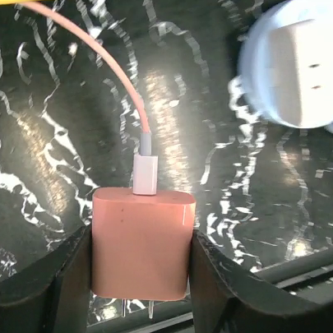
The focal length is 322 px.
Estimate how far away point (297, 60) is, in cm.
19.0
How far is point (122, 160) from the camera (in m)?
0.281
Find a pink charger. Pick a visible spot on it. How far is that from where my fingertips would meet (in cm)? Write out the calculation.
Where the fingertips would meet: pixel (143, 231), depth ≈ 14.9 cm
Pink charger: pixel (142, 244), depth ≈ 12.8 cm
Ahead = object depth - fingertip depth = 12.8 - 14.9 = -2.1 cm
Right of the fingertips ≈ 0.0 cm
Down from the fingertips ≈ 0.3 cm
Straight-line distance = √(ahead² + right² + down²) = √((-2.1)² + 0.0² + 0.3²) = 2.1 cm
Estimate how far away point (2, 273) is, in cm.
30.1
